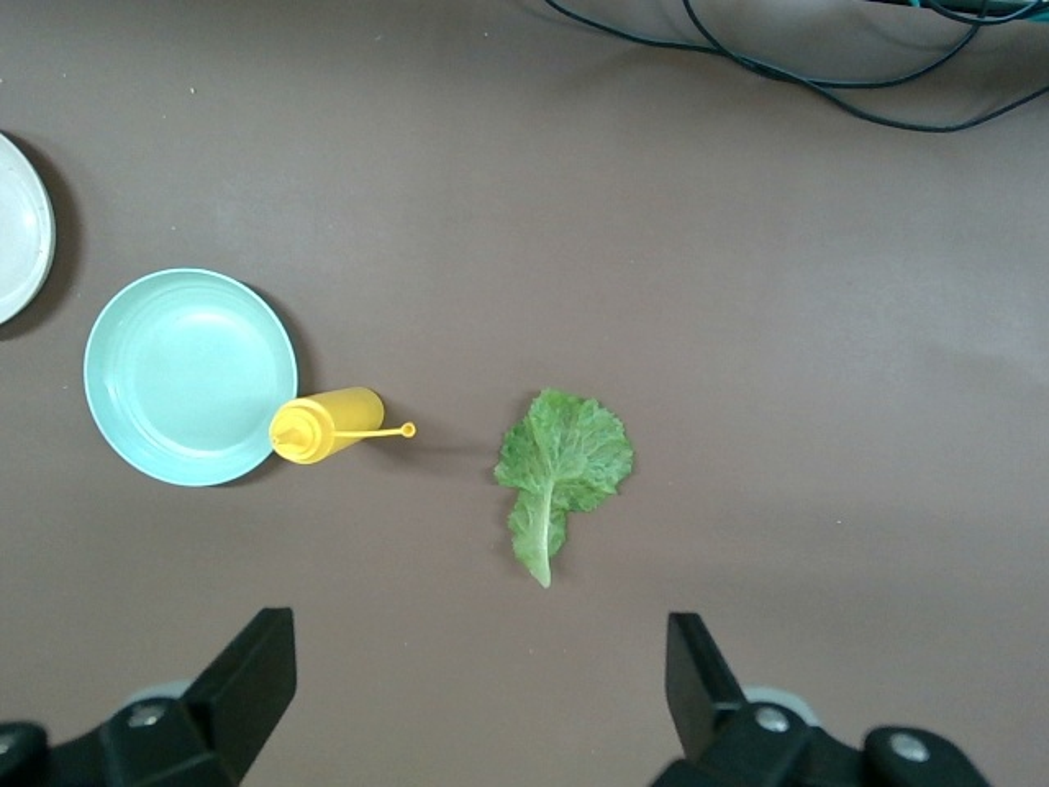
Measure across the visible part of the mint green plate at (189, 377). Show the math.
True size ≈ 19.8 cm
Edges: (145, 472), (231, 279)
Apparent size = sqrt((231 - 145)^2 + (472 - 279)^2) = 211 px
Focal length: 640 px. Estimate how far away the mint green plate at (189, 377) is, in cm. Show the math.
Depth = focal length * true size / apparent size = 640 * 19.8 / 211 = 60.1 cm
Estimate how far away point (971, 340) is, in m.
0.573
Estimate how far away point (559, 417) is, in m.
0.577
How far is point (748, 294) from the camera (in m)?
0.576
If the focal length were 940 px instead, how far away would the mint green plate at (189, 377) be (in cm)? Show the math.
Depth = focal length * true size / apparent size = 940 * 19.8 / 211 = 88.2 cm
